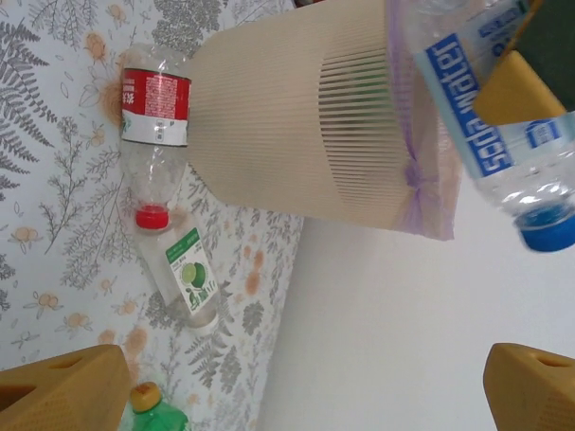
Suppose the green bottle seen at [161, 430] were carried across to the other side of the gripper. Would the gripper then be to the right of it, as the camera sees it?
No.
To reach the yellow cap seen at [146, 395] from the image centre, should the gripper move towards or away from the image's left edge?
Towards.
